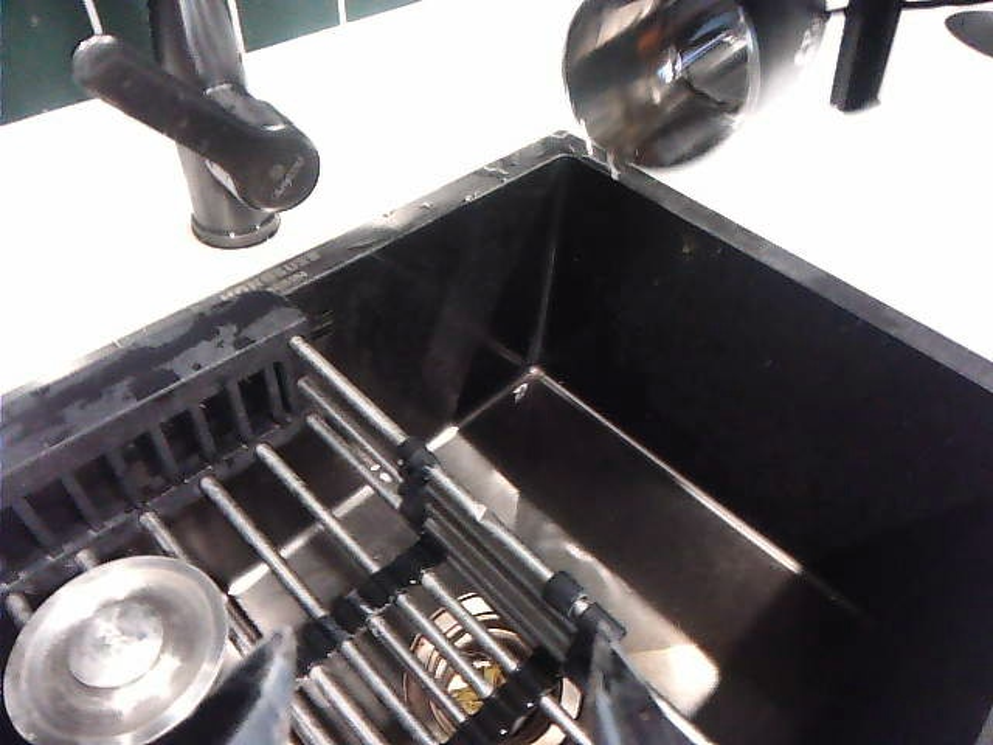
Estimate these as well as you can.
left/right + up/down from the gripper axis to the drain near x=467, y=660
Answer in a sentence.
The in-plane displacement from the gripper axis to the drain near x=467, y=660 amounts to 1.1 centimetres to the left and 19.1 centimetres down.
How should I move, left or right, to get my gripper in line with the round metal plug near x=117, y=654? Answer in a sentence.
Measured against the claw, the round metal plug near x=117, y=654 lies left.
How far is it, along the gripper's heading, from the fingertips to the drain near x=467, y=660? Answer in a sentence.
The remaining forward travel before the fingers are even with the drain near x=467, y=660 is 15.4 centimetres.
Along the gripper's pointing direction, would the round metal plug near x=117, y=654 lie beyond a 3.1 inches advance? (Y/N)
Y.
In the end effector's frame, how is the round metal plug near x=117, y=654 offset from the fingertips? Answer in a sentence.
The hand-frame displacement from the fingertips to the round metal plug near x=117, y=654 is 15.3 centimetres to the left, 16.2 centimetres down and 13.2 centimetres forward.
